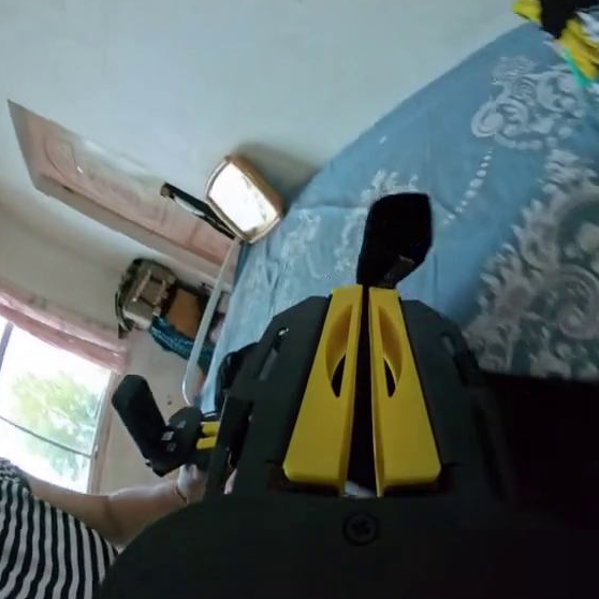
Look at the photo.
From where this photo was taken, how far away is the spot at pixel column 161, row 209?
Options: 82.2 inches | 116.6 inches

82.2 inches

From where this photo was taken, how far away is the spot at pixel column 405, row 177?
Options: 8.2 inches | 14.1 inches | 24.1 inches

24.1 inches

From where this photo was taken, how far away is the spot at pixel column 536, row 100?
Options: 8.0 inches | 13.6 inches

13.6 inches

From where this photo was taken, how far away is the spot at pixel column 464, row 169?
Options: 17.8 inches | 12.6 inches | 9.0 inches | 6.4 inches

17.8 inches

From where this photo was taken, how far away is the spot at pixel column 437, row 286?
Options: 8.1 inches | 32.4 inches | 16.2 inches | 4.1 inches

16.2 inches

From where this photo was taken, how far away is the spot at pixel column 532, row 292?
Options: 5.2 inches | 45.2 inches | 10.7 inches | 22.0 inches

10.7 inches

